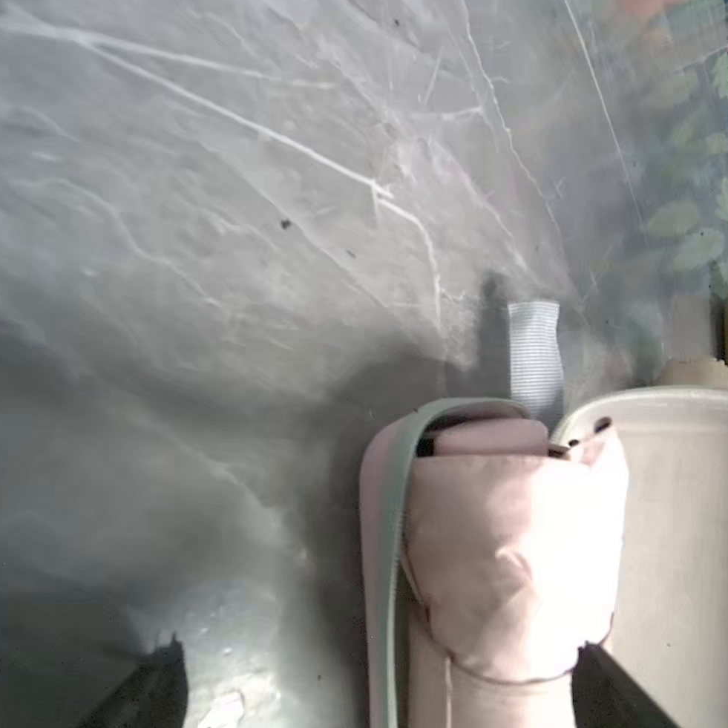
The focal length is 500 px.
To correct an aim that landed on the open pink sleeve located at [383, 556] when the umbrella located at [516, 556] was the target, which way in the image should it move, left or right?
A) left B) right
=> B
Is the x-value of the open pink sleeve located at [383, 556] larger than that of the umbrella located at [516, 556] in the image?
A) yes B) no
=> B
